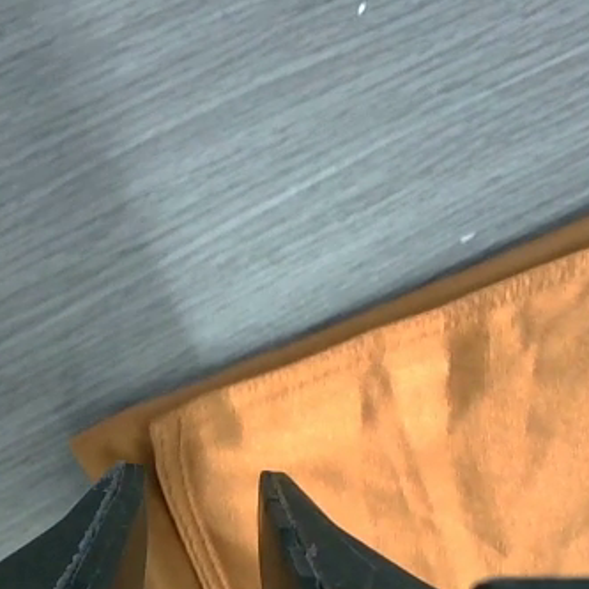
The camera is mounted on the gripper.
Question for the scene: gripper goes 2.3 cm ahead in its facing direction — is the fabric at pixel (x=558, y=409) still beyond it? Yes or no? yes
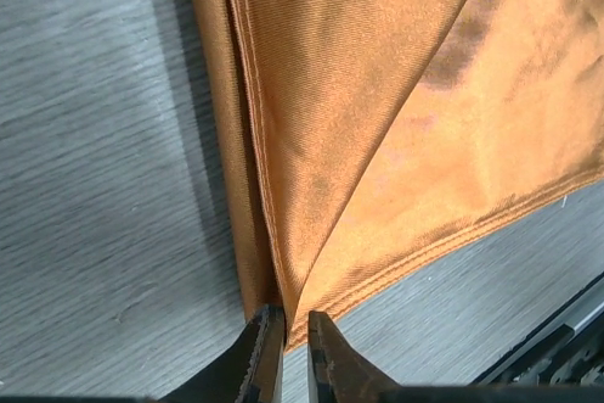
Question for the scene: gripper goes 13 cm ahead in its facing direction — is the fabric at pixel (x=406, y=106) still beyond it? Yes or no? no
